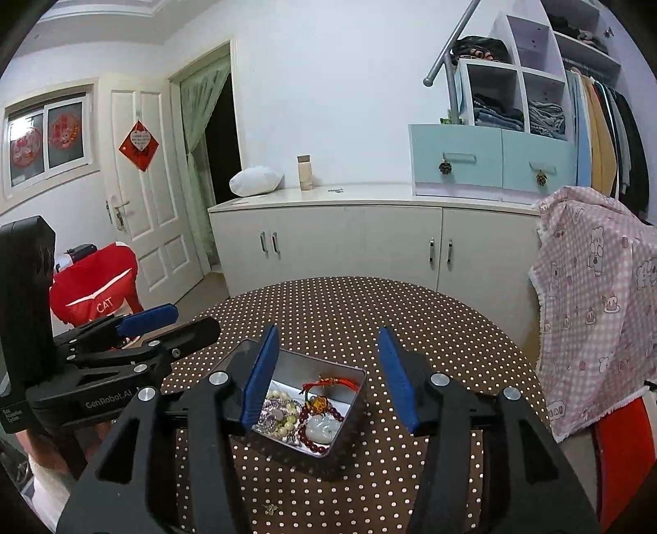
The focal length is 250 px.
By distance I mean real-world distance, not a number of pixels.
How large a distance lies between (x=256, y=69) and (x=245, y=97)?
0.220m

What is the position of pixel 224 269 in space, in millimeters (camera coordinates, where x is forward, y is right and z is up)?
(1385, -598, -10)

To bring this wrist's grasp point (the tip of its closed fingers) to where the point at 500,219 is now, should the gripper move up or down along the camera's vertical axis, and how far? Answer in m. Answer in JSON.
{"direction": "up", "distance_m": 0.211}

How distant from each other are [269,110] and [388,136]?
773 millimetres

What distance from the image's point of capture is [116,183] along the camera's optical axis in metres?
1.229

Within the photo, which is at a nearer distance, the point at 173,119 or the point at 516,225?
the point at 516,225

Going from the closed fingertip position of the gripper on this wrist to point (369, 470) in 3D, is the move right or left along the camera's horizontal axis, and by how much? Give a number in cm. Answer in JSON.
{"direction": "right", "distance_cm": 3.6}

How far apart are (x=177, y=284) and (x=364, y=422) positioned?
2.163 meters

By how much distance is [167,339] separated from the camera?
0.120m

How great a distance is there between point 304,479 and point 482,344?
0.909 ft

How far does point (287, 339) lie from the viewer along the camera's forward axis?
0.360 metres

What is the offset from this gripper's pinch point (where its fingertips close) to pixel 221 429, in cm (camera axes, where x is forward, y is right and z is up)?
(-7.3, -3.1, -0.9)

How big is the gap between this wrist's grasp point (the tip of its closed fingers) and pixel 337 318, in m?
0.271

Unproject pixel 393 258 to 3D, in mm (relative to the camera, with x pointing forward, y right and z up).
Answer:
(979, 258, 38)

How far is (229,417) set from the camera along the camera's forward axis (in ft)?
0.208

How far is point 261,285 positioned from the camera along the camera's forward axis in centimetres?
132.1

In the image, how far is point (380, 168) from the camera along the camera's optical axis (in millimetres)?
1297

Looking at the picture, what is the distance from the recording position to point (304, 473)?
0.172 m

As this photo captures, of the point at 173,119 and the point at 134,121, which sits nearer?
the point at 134,121

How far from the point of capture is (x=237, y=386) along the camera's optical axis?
0.253 feet

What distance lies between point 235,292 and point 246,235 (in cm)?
40.8

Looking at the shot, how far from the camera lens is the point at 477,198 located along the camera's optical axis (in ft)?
2.781

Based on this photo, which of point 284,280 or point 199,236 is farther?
point 199,236

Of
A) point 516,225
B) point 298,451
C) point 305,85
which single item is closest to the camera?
point 298,451

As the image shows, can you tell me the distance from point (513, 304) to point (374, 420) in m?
0.954

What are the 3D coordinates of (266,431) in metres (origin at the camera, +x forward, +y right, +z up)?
(0.212, -0.062, -0.165)

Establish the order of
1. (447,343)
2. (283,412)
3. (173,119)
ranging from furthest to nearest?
(173,119), (447,343), (283,412)
